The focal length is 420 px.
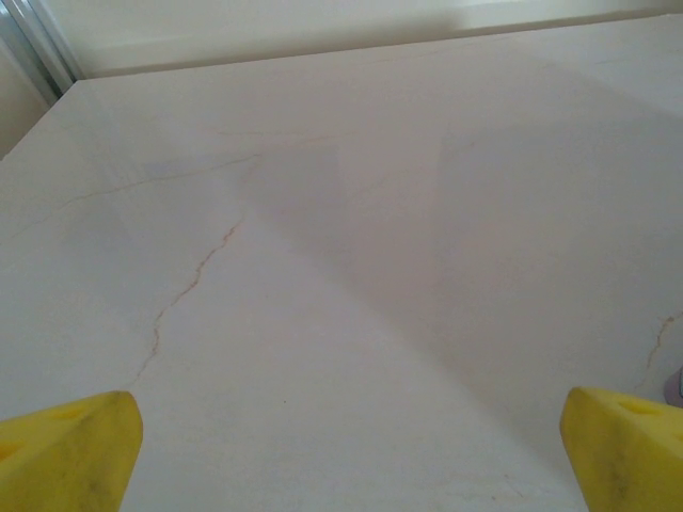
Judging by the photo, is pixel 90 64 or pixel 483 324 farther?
pixel 90 64

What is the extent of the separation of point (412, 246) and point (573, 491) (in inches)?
4.72

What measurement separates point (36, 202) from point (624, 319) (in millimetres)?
348

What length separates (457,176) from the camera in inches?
9.71

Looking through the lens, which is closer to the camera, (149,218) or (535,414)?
(535,414)

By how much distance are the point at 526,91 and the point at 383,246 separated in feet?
0.594

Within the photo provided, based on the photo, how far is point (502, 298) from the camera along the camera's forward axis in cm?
18.8

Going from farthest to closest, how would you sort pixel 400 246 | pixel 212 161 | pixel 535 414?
1. pixel 212 161
2. pixel 400 246
3. pixel 535 414

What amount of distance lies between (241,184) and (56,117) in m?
0.222

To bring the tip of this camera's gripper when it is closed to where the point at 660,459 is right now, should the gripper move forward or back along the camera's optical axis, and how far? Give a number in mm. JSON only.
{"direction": "back", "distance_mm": 28}

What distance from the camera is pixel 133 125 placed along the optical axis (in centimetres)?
33.5

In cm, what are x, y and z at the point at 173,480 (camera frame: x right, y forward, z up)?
(-6.2, 15.2, -8.3)

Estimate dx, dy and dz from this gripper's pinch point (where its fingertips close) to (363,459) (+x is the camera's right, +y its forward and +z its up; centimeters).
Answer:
(0.6, 5.6, -3.9)

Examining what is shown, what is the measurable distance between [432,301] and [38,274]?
0.216 m

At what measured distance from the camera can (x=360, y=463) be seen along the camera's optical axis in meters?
0.149

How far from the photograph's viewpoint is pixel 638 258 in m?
0.193

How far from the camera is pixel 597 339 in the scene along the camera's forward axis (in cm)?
16.9

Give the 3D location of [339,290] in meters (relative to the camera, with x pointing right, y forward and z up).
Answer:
(-0.001, 0.201, -0.018)

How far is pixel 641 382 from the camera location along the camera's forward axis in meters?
0.156

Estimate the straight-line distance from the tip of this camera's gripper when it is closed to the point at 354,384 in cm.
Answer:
7.8

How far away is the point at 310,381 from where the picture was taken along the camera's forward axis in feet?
0.565

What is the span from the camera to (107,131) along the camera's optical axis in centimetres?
33.4

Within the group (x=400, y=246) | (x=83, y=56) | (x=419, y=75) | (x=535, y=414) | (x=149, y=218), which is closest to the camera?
(x=535, y=414)

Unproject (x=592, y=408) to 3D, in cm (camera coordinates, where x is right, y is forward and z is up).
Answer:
(5.0, 8.3, -3.1)

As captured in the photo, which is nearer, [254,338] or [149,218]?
[254,338]

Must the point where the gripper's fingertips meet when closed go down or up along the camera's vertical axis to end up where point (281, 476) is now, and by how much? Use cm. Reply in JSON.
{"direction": "down", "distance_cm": 4.5}

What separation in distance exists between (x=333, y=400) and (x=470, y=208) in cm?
12.7
